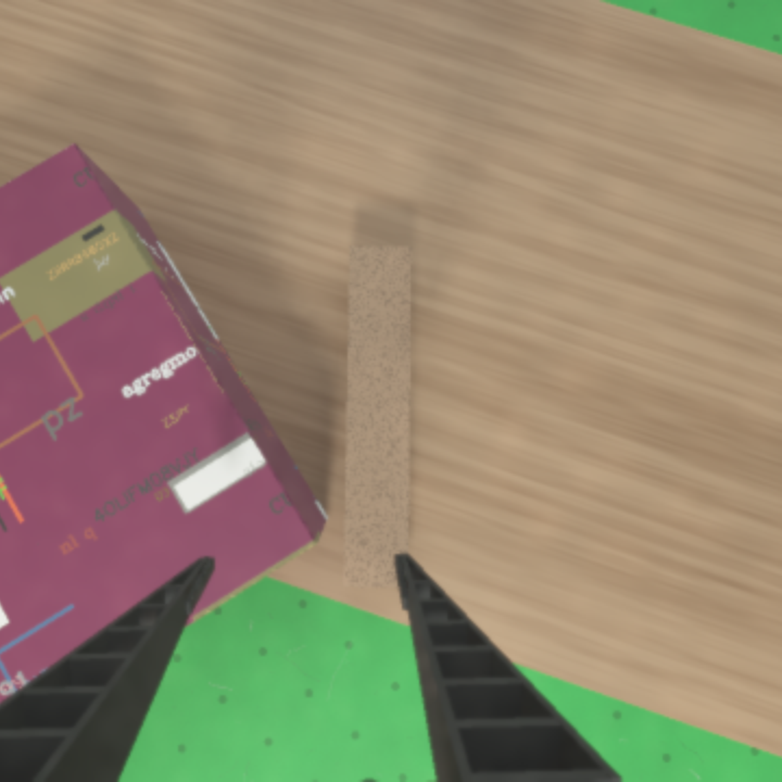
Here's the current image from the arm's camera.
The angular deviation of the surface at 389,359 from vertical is 90 deg.
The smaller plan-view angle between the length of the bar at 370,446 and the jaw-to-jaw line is 88 deg.
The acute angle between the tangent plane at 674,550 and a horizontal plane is 0 deg.
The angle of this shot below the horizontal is 84 deg.
